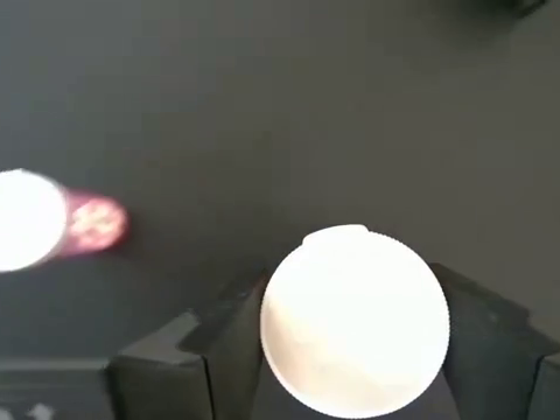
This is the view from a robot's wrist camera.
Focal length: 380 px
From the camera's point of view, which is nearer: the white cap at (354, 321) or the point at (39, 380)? The point at (39, 380) is the nearer one.
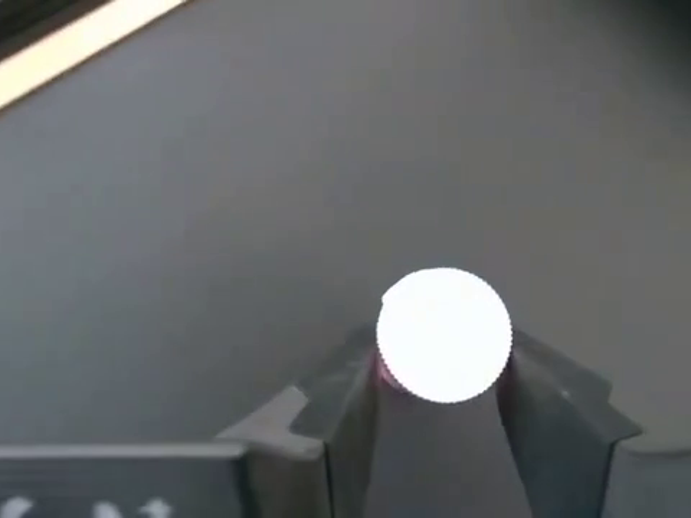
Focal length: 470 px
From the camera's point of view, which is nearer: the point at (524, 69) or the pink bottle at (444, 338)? The pink bottle at (444, 338) is the nearer one.
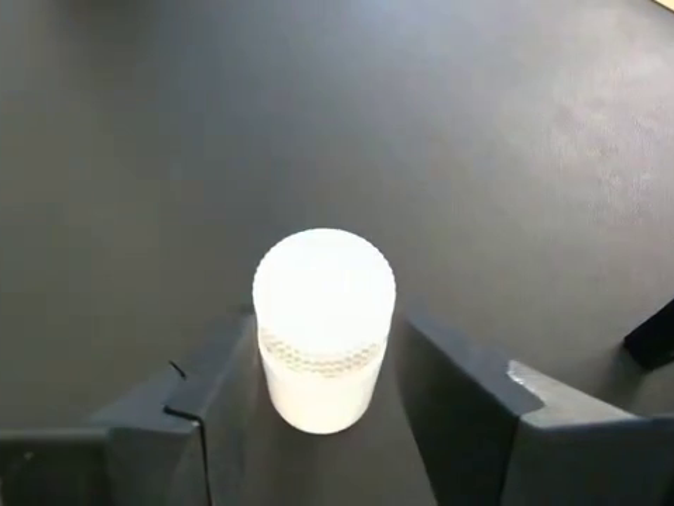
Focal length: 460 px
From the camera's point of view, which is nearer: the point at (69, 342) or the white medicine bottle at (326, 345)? The white medicine bottle at (326, 345) is the nearer one.
